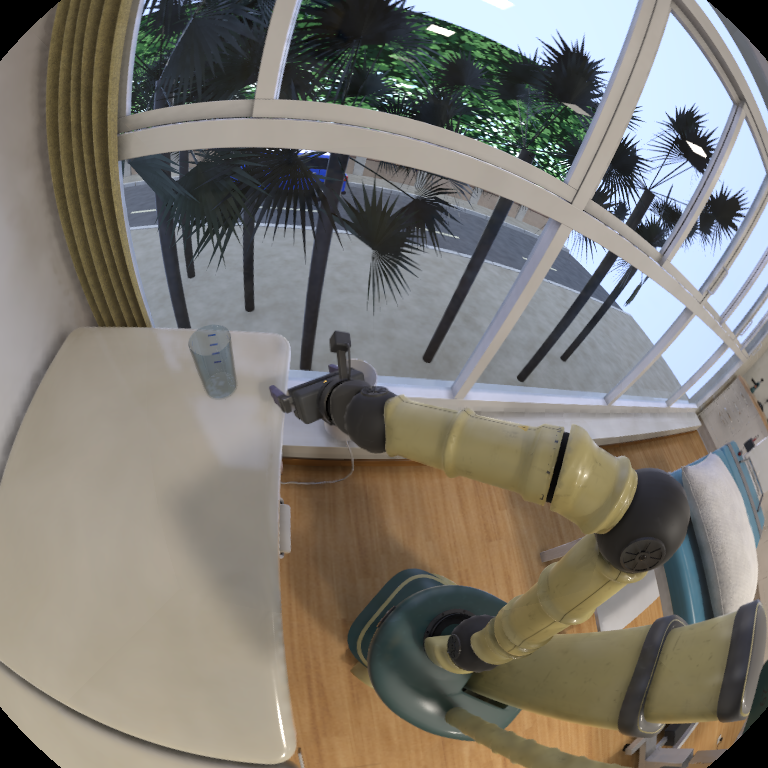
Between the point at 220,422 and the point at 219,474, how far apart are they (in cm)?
10.6

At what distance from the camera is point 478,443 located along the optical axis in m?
0.25

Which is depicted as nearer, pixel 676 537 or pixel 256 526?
pixel 676 537

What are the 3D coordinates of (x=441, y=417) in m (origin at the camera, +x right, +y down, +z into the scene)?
(0.056, 0.032, 0.287)

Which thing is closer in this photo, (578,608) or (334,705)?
(578,608)

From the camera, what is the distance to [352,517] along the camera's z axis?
106.9cm

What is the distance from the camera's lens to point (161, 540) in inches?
13.70

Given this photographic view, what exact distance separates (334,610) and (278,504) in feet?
2.20

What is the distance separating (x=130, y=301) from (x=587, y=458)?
1.00 meters

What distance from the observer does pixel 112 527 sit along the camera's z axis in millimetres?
323

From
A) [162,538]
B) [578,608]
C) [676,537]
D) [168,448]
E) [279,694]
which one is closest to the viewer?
[676,537]

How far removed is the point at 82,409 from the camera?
1.374ft

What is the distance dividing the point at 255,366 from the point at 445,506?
0.96 m

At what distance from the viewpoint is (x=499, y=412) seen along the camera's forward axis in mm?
1390

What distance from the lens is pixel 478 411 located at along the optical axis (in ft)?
4.46

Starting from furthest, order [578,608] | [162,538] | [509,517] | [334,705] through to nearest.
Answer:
[509,517], [334,705], [162,538], [578,608]

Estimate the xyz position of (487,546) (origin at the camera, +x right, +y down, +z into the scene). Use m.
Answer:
(0.436, 0.685, 1.098)

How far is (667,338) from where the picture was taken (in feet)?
3.69

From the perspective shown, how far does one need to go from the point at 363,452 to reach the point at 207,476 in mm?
735

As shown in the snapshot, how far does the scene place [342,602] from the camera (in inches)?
33.58

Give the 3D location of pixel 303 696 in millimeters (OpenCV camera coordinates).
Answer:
(-266, 1031, 587)

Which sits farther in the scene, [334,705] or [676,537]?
[334,705]

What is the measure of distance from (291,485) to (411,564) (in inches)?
21.68
